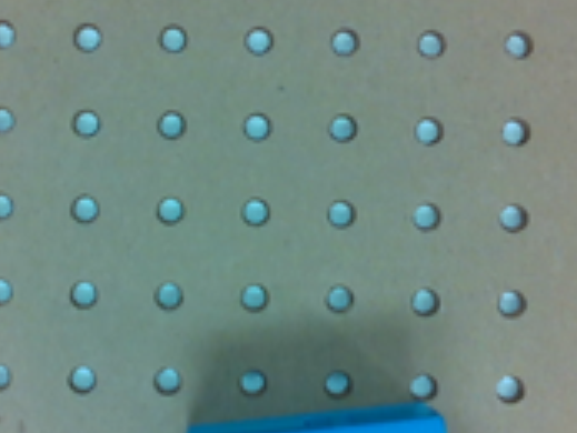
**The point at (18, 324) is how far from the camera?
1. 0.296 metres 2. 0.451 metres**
1

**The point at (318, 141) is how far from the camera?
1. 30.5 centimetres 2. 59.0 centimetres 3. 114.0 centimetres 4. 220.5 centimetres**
1

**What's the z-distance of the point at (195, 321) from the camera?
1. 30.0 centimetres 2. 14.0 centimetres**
1

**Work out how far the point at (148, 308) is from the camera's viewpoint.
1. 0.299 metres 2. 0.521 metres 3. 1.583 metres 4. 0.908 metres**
1

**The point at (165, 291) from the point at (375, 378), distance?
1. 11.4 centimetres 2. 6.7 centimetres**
2

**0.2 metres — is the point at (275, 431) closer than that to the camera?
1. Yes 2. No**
2

